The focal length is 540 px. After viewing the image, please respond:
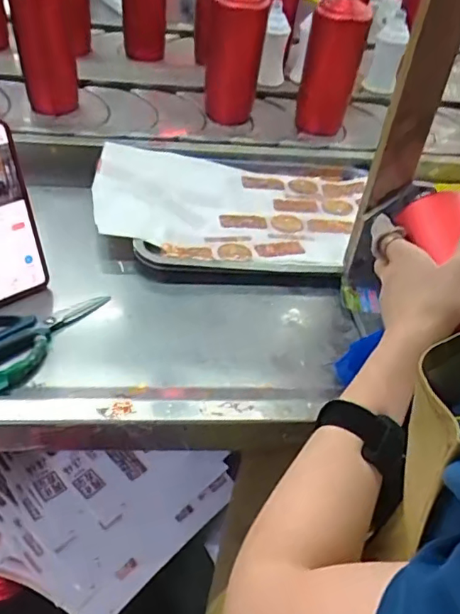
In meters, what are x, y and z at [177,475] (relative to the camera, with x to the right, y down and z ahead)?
(-0.071, 0.228, 0.703)

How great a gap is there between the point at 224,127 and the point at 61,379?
577 millimetres

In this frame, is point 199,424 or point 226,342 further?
point 226,342

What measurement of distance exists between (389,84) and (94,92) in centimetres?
54.9

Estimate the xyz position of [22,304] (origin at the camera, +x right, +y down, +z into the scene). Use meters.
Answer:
(-0.214, -0.002, 0.545)

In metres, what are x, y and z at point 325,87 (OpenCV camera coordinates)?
(0.149, -0.343, 0.898)

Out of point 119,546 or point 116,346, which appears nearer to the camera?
point 116,346

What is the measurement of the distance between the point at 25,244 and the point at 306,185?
433 mm

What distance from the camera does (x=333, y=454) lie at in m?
0.353

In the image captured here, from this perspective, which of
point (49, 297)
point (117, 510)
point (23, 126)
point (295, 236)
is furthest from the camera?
point (23, 126)

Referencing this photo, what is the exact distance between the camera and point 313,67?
34.87 inches

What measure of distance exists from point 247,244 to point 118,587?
1.453 ft

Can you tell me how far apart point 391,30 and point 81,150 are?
2.031 ft

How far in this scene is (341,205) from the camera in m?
0.787

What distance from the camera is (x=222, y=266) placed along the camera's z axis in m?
0.623

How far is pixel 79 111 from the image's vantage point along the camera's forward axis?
0.882 metres

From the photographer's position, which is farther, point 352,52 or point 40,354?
point 352,52

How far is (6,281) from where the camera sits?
547 millimetres

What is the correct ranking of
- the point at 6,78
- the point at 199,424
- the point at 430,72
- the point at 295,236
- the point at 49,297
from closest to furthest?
1. the point at 199,424
2. the point at 430,72
3. the point at 49,297
4. the point at 295,236
5. the point at 6,78

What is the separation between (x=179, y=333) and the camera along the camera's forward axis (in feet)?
1.806

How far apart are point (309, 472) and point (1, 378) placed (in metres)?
0.281

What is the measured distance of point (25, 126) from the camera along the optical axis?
0.800 meters

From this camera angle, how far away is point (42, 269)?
1.851 feet
